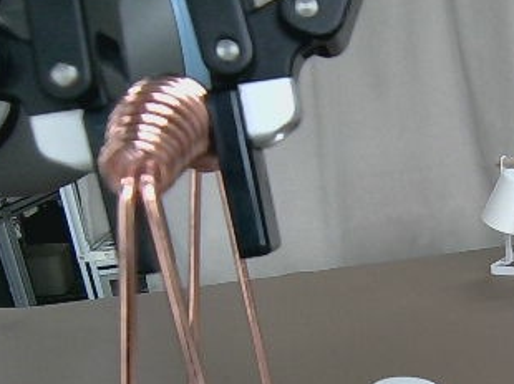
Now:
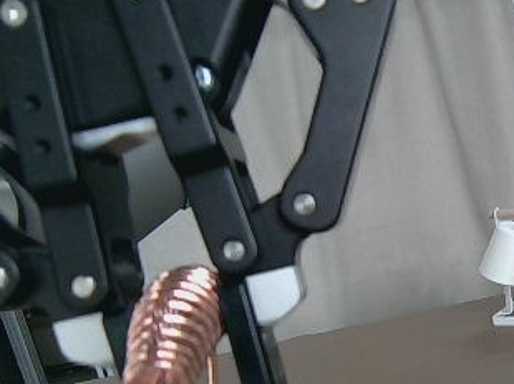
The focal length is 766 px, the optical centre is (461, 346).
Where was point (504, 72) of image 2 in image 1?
out of view
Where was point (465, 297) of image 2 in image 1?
[464, 247]
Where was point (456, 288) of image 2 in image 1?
[456, 240]
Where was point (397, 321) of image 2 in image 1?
[394, 265]
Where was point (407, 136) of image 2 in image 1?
[417, 82]
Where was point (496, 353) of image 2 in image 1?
[492, 299]
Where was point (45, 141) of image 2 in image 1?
out of view
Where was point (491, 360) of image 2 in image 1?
[486, 305]
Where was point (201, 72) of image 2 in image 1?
out of view
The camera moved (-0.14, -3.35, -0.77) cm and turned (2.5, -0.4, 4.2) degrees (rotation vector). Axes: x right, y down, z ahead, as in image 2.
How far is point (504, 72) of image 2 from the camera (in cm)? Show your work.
Same point in image 1: out of view, so can't triangulate
Depth by eye: about 189.0 cm
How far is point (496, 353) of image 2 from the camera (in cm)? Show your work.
Same point in image 1: (492, 299)
Lens distortion: small
Corrected for the turn = (492, 299) rotated by (-2.5, 0.4, -4.2) degrees = (495, 330)
Parallax in y = 330 - 353 = -23 px
Pixels from centre = 330 - 346 = -16 px
Depth = (focal length * move down - pixels from centre * move ahead) / parallax = (766 * (-3.35) - (-16) * (-0.77)) / (-23) = (-2566.1 - 12.32) / (-23) = -2578.42 / (-23) = 112.1 cm
